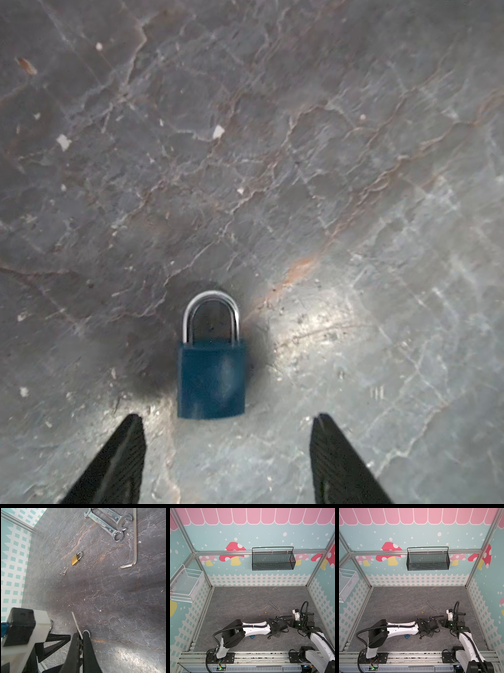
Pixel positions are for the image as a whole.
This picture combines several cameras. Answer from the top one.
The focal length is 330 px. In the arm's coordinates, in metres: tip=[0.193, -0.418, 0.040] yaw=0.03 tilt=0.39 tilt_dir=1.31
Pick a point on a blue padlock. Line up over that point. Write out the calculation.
Blue padlock: pixel (210, 371)
Where the gripper would land: (215, 400)
Gap right in the picture ≈ -0.002 m
Gap up in the picture ≈ 0.010 m
Picture right, in the arm's axes = (cos(yaw), sin(yaw)) = (cos(0.03), sin(0.03)) = (1.000, 0.030)
Picture up, in the arm's axes = (-sin(yaw), cos(yaw)) = (-0.030, 1.000)
Move = gap right * picture right + gap up * picture up = -0.002 * (1.000, 0.030) + 0.010 * (-0.030, 1.000) = (-0.002, 0.010) m
Goal = tip + move = (0.193, -0.418) + (-0.002, 0.010) = (0.191, -0.408) m
Length of the move = sqrt((-0.002)^2 + 0.010^2) = 0.010 m
Lined up already (within 0.02 m)? 0.010 < 0.02, so yes
